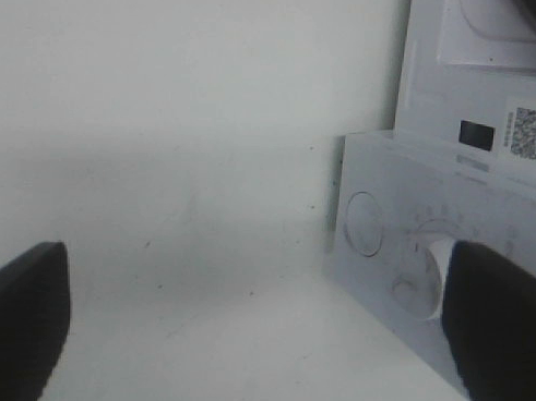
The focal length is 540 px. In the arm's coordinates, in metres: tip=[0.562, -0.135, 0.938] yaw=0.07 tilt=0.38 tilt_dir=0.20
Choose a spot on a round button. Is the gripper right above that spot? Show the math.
Round button: at (362, 223)
Spot straight below the gripper: (119, 94)
Offset right in the image ~ 0.128 m
Offset up in the image ~ -0.077 m
Image right, in the arm's axes = (cos(yaw), sin(yaw)) = (cos(0.07), sin(0.07)) = (0.998, 0.070)
Image up, in the arm's axes = (-sin(yaw), cos(yaw)) = (-0.070, 0.998)
Move = offset right * image right + offset up * image up = 0.128 * (0.998, 0.070) + (-0.077) * (-0.070, 0.998) = (0.133, -0.068) m
Target = tip + move = (0.562, -0.135) + (0.133, -0.068) = (0.695, -0.203) m
Distance to move = sqrt(0.133**2 + (-0.068)**2) = 0.149 m
Lined up (within 0.02 m)? 0.149 >= 0.02, so no
